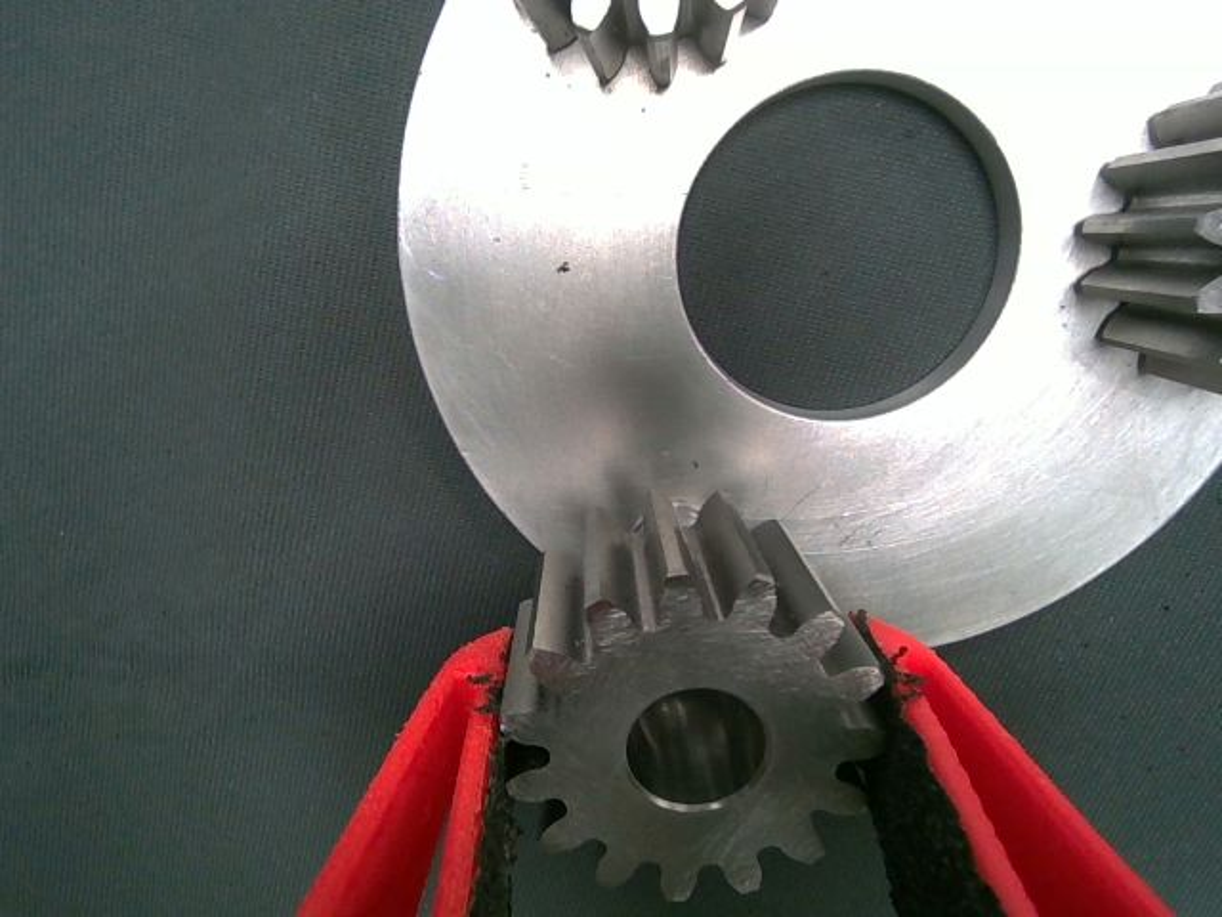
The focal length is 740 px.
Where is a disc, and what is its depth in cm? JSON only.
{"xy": [575, 362], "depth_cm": 11.6}
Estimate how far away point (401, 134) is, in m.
0.113
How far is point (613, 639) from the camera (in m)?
0.074
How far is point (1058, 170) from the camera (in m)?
0.103
